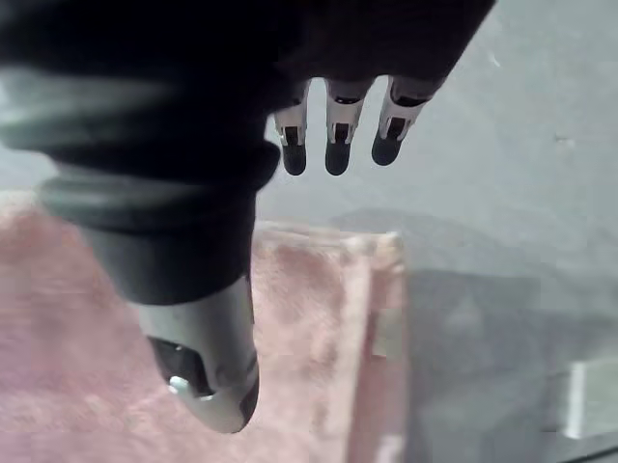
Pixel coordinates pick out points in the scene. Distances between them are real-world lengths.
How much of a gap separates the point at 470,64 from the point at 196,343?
1.307ft

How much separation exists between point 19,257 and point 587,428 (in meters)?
0.535

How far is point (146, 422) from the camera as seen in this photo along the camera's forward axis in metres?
0.209

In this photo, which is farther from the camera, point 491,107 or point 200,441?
point 491,107

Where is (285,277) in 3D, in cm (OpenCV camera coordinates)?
(-1.3, 2.9, 24.0)

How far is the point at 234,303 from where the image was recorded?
0.064 metres

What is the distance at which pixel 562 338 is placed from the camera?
0.296 m

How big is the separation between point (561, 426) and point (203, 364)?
0.387 meters

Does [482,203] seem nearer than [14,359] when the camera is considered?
No

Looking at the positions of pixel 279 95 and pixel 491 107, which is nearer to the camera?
pixel 279 95

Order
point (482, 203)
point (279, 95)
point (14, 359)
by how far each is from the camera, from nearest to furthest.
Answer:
point (279, 95), point (14, 359), point (482, 203)

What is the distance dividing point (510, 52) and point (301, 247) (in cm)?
34.5

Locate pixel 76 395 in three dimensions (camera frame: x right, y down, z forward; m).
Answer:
(-0.157, 0.108, 0.203)

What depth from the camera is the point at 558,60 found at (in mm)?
352

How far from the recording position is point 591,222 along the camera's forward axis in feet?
1.067

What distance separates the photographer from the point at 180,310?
5.9 cm

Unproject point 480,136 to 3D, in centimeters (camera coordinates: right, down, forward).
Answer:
(19.1, -11.2, 30.9)

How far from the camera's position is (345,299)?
240mm

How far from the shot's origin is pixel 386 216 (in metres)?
0.273

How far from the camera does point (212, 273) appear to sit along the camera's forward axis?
5.7cm

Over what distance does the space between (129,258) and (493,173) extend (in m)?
0.353

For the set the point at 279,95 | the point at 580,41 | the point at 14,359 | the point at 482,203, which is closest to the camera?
the point at 279,95

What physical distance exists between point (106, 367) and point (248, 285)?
0.672 feet
